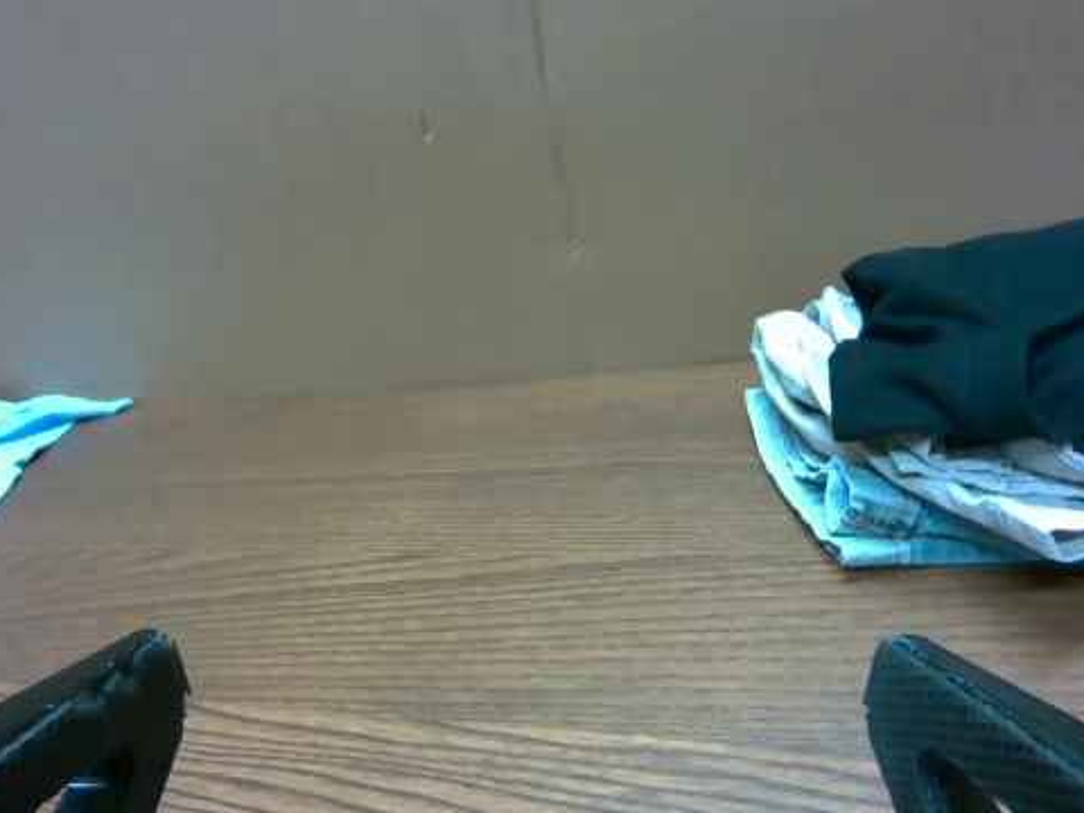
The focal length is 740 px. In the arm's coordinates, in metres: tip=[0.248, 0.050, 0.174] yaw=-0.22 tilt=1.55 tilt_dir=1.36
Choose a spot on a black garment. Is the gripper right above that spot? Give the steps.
Black garment: at (1044, 328)
Spot straight below the gripper: below the picture
Offset right in the picture ≈ 0.204 m
Offset up in the picture ≈ 0.214 m
Picture right, in the arm's axes = (cos(yaw), sin(yaw)) = (cos(-0.22), sin(-0.22)) = (0.976, -0.218)
Picture up, in the arm's axes = (-sin(yaw), cos(yaw)) = (0.218, 0.976)
Move = offset right · picture right + offset up · picture up = 0.204 · (0.976, -0.218) + 0.214 · (0.218, 0.976) = (0.246, 0.164) m
Goal = tip + move = (0.248, 0.050) + (0.246, 0.164) = (0.494, 0.214) m
Length of the move = √(0.246² + 0.164²) = 0.296 m
Lined up (within 0.02 m)? 0.296 ≥ 0.02, so no
